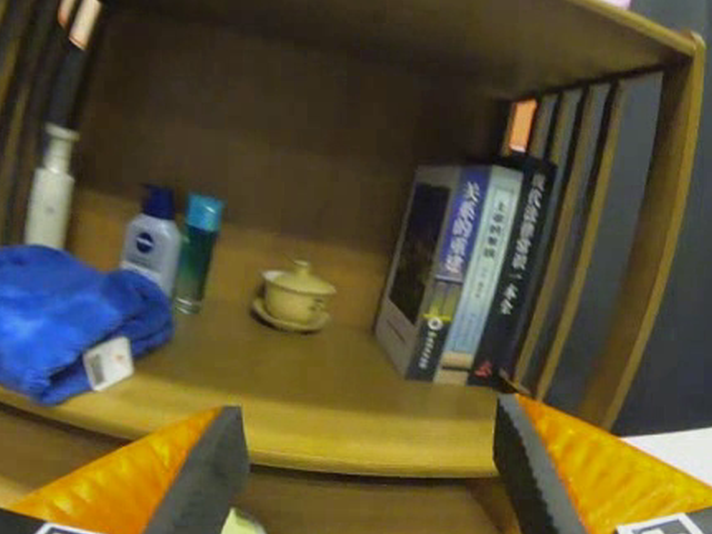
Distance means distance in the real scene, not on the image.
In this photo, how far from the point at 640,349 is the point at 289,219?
459mm

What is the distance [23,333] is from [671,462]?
0.811 meters

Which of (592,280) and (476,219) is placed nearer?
(476,219)

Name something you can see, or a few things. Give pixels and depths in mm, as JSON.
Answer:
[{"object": "small cream lidded cup", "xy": [296, 295], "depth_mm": 611}, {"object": "small blue-capped bottle", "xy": [152, 237], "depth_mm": 581}, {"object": "white bottle", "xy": [53, 189], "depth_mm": 530}, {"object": "folded blue towel", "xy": [30, 318], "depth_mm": 319}]

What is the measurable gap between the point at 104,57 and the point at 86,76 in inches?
1.70

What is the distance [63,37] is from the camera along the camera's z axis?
18.50 inches

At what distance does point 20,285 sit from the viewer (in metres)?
0.360

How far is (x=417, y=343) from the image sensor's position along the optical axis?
54.6 centimetres

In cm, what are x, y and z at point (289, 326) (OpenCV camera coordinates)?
(-7.6, 8.0, 62.3)

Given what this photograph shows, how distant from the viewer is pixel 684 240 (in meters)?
1.248

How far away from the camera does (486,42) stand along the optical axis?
464 mm

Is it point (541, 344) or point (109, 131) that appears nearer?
point (541, 344)

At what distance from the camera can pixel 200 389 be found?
1.389 feet

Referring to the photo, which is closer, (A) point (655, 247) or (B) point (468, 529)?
(A) point (655, 247)

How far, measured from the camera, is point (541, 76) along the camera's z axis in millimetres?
534

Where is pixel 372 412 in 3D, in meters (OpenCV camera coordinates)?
(0.013, 0.145, 0.454)

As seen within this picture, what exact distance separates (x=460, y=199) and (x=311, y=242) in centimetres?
24.5

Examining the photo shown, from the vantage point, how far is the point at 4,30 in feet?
1.193
